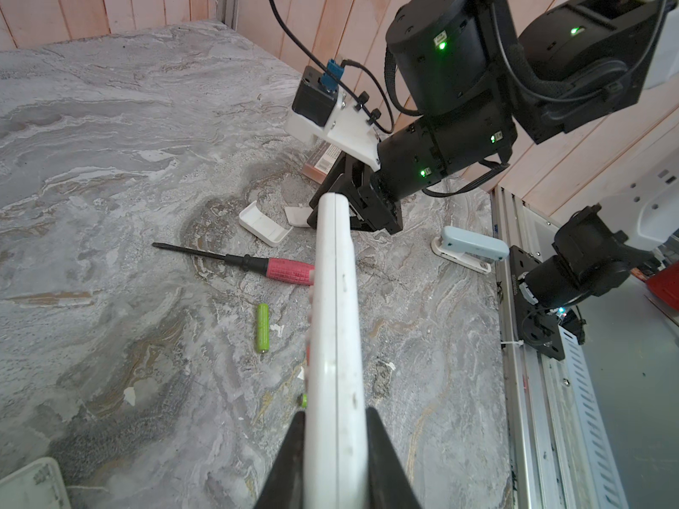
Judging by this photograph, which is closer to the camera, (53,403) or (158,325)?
(53,403)

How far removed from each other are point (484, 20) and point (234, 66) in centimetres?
48.4

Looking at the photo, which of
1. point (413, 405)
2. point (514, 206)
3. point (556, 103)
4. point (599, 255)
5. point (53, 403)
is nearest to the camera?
point (53, 403)

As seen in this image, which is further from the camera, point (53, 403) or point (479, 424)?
point (479, 424)

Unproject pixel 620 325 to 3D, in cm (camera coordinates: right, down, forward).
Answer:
(51.1, 12.1, 52.7)

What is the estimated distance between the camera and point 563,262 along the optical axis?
1.352ft

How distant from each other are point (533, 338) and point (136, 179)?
0.528 meters

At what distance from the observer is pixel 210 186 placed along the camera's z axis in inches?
13.40

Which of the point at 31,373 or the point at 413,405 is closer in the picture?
the point at 31,373

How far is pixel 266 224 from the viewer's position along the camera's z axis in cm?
33.7

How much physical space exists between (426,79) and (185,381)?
27.5 centimetres

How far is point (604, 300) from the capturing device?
1.834ft

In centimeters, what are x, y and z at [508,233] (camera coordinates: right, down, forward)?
(33.1, -3.8, 57.0)

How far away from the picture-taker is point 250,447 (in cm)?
20.7

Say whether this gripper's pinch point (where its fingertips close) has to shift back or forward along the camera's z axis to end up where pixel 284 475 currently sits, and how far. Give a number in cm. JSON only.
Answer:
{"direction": "back", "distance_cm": 3.0}

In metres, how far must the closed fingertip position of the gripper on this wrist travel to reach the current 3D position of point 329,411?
0.025

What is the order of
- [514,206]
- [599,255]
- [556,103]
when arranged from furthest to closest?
[514,206]
[599,255]
[556,103]

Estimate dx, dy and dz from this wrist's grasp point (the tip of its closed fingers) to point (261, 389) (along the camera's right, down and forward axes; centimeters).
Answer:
(-6.3, 5.2, 14.1)

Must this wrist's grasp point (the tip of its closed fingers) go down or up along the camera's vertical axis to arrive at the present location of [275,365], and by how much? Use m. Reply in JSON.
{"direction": "down", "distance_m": 0.038}

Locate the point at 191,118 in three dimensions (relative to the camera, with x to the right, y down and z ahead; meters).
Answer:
(-0.207, -0.176, 0.398)

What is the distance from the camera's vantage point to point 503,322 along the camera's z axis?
408 millimetres

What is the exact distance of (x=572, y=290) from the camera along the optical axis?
0.402 m

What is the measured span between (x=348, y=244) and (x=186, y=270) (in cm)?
21.3

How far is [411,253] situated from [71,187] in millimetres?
393

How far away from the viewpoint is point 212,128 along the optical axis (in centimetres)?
40.5

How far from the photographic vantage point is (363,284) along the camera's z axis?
1.130ft

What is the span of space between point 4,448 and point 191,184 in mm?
251
